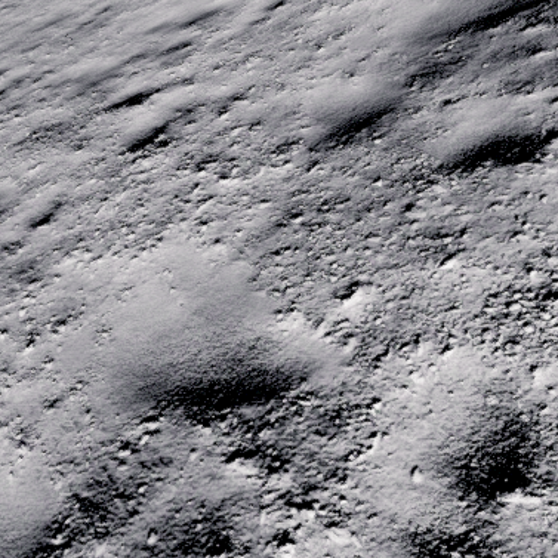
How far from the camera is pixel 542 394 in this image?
7.94 feet

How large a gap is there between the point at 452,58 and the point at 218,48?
2.90m

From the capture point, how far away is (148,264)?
3654 millimetres

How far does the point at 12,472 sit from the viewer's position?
2.82 meters

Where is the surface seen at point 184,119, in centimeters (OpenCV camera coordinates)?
(-103, -173, 486)

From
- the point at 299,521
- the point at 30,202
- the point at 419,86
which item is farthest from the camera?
the point at 30,202

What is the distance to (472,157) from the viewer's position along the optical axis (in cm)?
338

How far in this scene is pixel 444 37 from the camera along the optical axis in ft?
14.7

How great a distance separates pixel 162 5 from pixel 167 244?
18.5 ft

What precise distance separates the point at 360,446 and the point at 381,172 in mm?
1962

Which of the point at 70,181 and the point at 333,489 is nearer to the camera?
the point at 333,489

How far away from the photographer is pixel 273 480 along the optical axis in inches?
98.7

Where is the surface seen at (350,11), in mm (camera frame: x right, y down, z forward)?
(796, -3089, 5318)

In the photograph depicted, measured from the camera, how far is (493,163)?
3291 mm

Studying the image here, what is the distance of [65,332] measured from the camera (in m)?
3.42

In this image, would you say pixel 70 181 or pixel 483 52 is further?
pixel 70 181

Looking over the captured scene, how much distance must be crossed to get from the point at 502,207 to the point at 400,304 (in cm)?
89

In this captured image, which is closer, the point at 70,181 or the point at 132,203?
the point at 132,203

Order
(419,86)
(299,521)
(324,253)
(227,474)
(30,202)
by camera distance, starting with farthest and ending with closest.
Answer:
(30,202) → (419,86) → (324,253) → (227,474) → (299,521)

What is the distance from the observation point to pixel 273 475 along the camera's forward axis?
2.52 meters

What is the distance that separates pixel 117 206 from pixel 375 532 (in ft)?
10.6

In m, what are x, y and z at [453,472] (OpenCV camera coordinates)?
(0.75, 0.84, 2.34)

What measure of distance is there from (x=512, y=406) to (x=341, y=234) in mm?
1396
